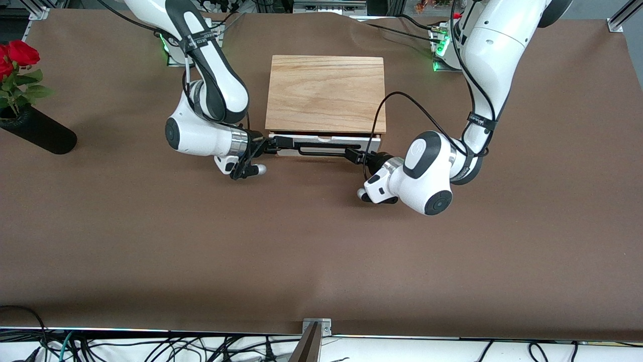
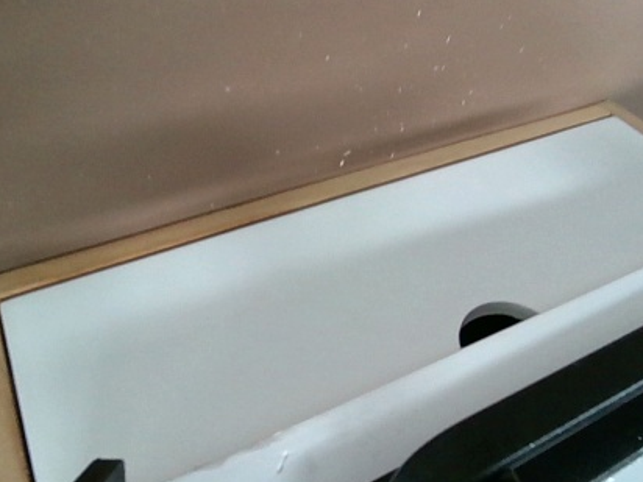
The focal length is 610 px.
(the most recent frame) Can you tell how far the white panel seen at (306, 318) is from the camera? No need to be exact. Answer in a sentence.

The white panel seen at (306, 318) sits 232 millimeters from the camera.

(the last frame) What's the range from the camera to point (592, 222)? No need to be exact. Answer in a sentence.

The distance between the camera and point (592, 222) comes out to 278 millimeters.

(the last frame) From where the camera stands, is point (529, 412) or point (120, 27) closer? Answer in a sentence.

Looking at point (529, 412) and point (120, 27), what sits nearer the lens is point (529, 412).

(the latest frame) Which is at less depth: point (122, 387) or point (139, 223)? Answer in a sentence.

Between point (122, 387) and point (139, 223), the one closer to the camera is point (122, 387).

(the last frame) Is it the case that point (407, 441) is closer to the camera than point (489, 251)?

yes

